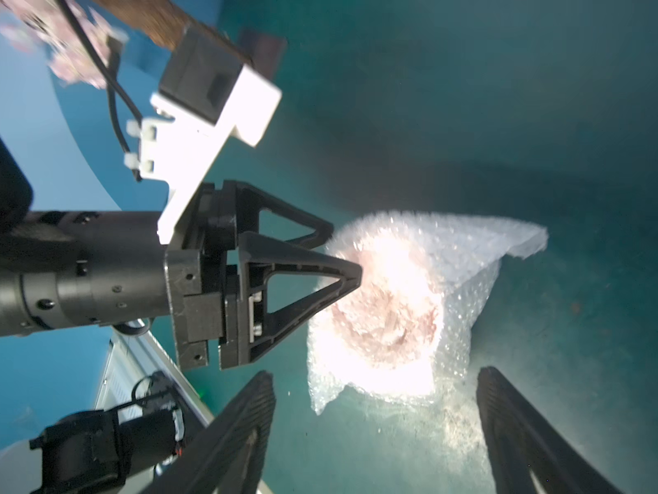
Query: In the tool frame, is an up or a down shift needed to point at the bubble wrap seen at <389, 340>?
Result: down
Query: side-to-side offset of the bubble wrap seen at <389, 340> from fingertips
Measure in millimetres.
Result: 13 mm right
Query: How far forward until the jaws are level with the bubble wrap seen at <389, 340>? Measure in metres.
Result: 0.066 m
